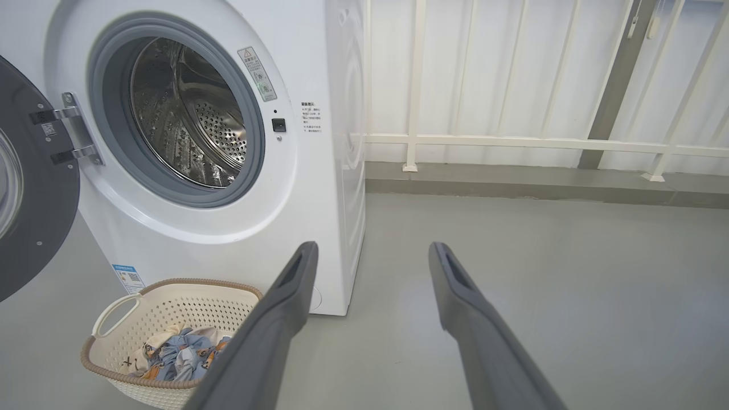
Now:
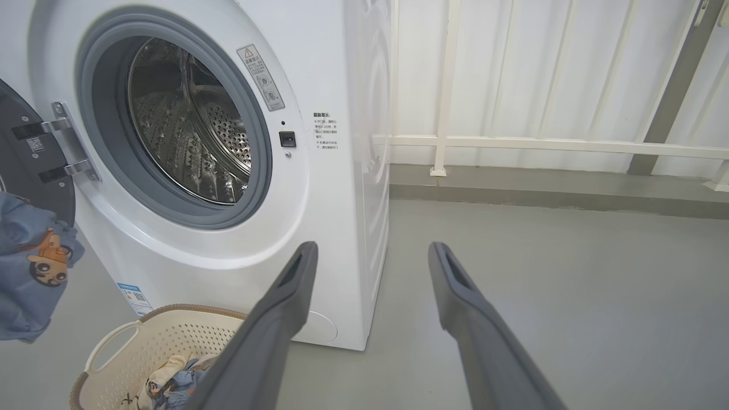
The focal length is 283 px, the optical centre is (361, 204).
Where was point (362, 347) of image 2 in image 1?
[343, 313]
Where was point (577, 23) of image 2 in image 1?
[528, 34]
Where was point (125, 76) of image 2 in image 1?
[129, 71]
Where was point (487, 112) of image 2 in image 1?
[453, 113]
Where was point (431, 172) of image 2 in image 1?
[404, 168]
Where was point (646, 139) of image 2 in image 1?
[590, 136]
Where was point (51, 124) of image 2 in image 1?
[62, 112]
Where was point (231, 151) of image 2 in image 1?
[217, 145]
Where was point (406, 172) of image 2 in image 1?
[380, 169]
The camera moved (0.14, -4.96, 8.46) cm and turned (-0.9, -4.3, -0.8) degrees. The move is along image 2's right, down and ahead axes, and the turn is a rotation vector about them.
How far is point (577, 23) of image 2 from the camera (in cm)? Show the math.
Match in image 1: (528, 34)
Lens distortion: too large to triangulate
Estimated depth: about 92.0 cm
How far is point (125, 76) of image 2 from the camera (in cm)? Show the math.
Match in image 1: (129, 71)
Lens distortion: too large to triangulate
Estimated depth: about 44.7 cm
